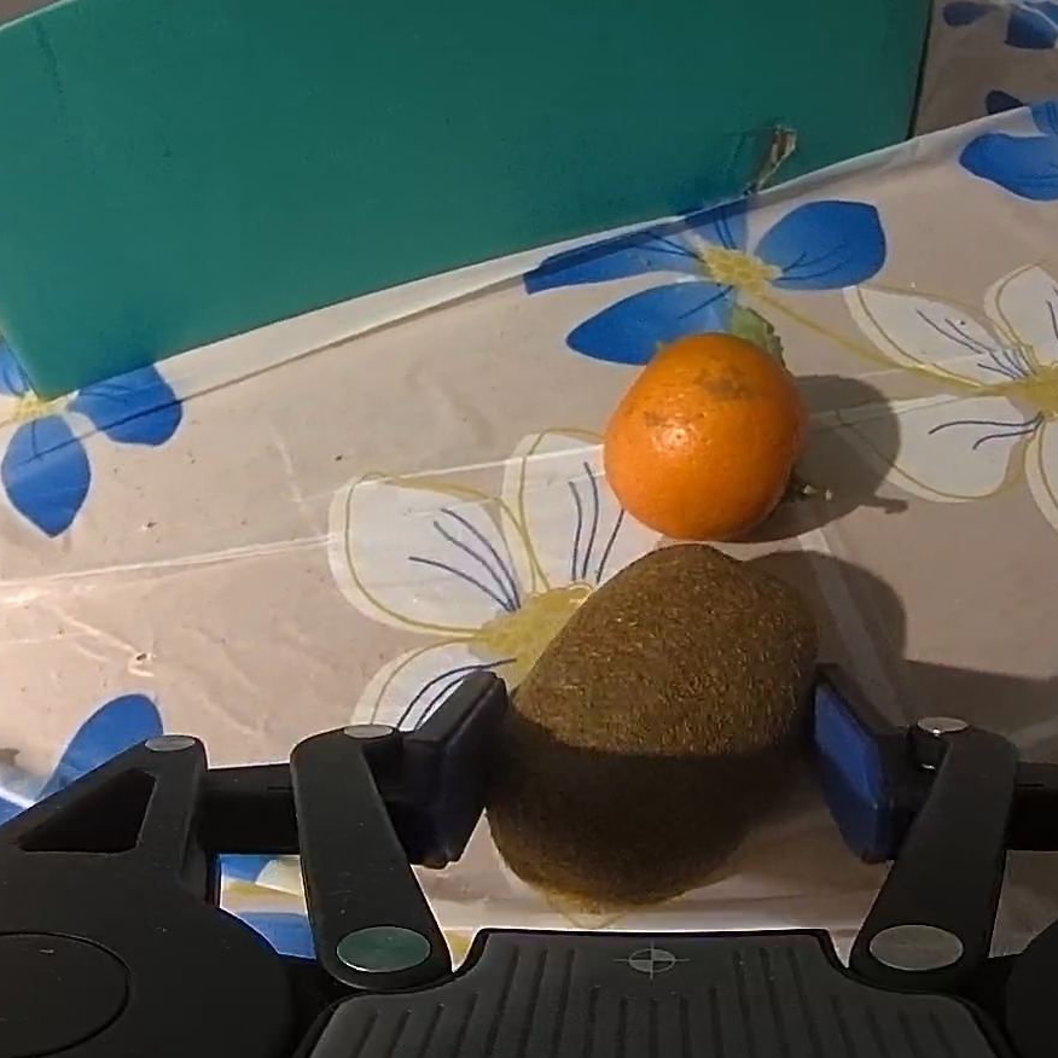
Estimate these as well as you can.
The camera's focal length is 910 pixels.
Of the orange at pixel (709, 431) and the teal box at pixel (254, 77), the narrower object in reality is the orange.
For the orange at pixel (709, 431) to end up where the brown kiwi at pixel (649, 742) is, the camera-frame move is 1.1 centimetres to the left, 4.4 centimetres down and 4.5 centimetres back.
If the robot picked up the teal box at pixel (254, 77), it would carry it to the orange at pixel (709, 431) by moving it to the right in the frame.
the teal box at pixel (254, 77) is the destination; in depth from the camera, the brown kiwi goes farther
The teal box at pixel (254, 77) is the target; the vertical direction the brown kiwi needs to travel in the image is up.
